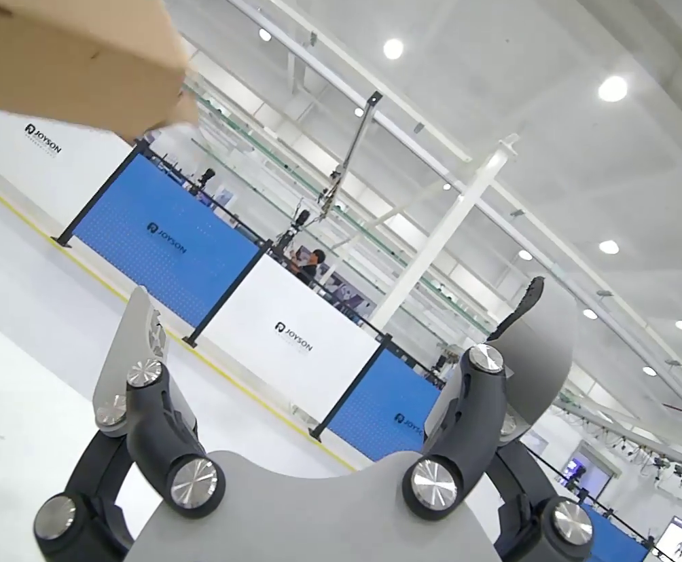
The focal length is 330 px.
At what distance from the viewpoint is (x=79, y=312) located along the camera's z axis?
1975 millimetres

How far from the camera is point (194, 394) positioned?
7.180 feet

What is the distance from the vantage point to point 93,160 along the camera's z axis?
242.6 cm

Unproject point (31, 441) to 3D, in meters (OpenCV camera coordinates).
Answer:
(-0.367, 0.191, 0.375)

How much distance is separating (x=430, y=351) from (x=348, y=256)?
190.4 cm

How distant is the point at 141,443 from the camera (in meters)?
0.073

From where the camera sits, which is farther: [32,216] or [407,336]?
[407,336]

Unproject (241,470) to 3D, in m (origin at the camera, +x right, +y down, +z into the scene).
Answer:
(-0.020, 0.037, 0.065)

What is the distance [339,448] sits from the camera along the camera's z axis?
2914mm

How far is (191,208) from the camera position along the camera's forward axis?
2570 mm

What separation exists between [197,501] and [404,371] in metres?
3.012

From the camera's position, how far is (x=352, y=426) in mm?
2891

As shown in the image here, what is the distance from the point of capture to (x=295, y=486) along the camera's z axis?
0.064m

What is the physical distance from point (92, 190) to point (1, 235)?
0.649 m

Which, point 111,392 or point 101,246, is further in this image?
point 101,246

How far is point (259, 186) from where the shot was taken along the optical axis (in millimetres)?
4733

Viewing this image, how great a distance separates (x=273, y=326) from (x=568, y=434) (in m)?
5.424

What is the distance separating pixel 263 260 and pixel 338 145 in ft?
10.193

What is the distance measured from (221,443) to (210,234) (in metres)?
1.513

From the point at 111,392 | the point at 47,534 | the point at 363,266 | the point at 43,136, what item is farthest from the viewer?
the point at 363,266

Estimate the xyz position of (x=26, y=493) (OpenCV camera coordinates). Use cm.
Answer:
(-32.3, 22.0, 32.2)

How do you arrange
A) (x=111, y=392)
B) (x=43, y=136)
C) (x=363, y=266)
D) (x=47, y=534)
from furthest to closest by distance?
(x=363, y=266) > (x=43, y=136) > (x=111, y=392) > (x=47, y=534)
